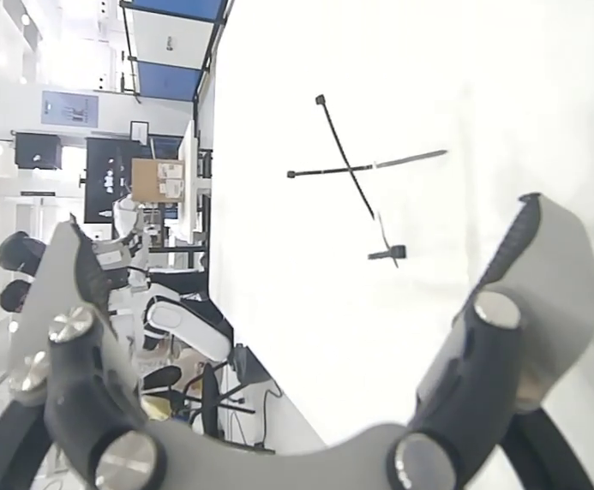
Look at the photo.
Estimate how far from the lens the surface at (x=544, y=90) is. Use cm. approx. 12.7 centimeters
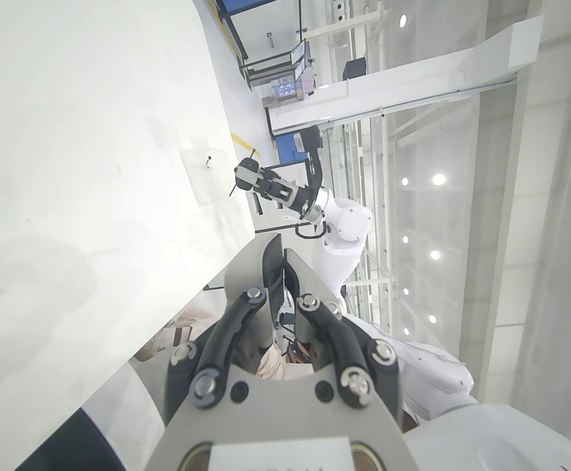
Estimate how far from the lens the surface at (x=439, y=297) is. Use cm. approx. 365.6 centimeters
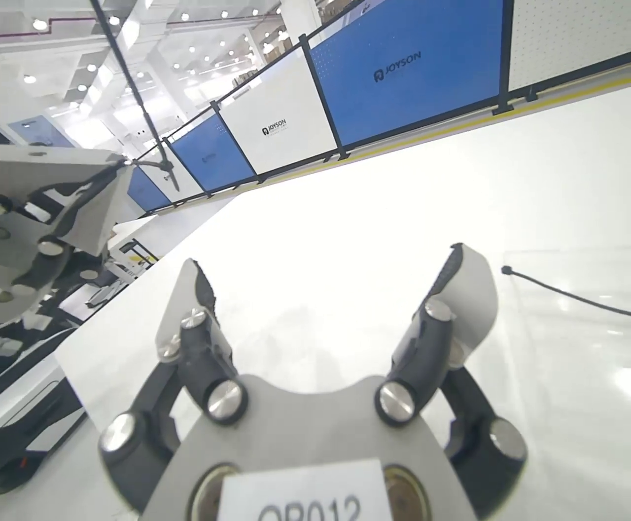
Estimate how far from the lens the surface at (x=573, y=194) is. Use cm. approx. 21.2 centimeters
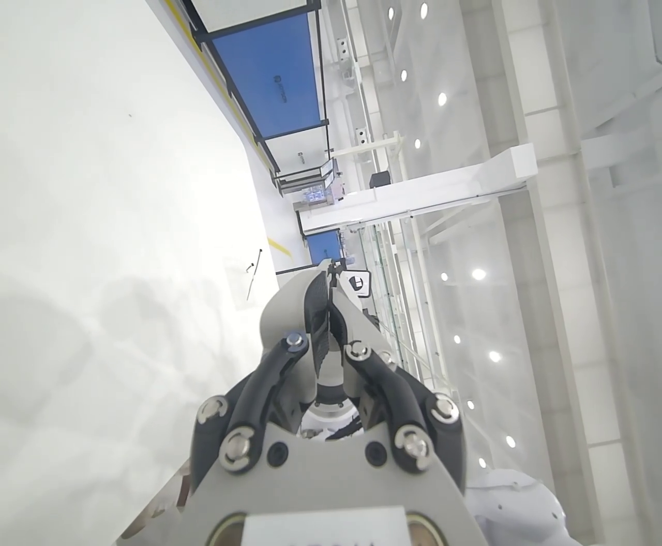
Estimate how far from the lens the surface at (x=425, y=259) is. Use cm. approx. 505.9 centimeters
